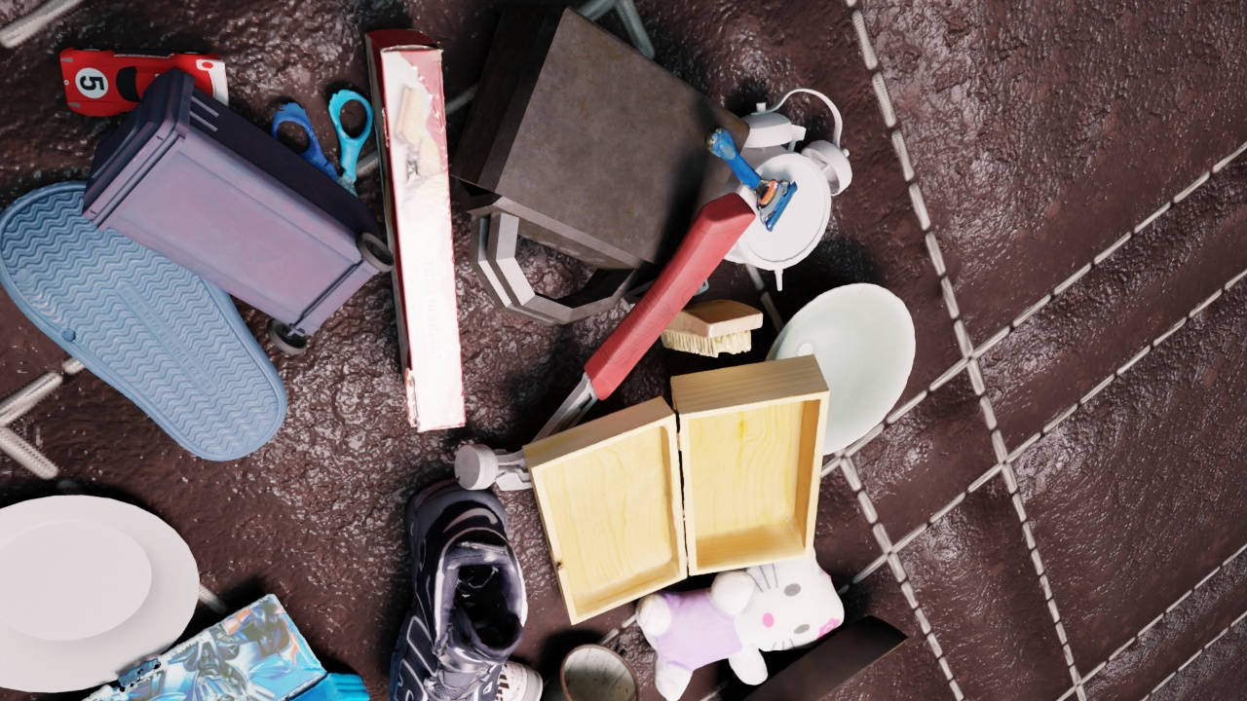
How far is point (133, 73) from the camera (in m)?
0.537
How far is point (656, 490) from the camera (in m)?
0.751
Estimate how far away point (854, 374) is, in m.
0.798
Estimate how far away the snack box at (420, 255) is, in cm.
62.6
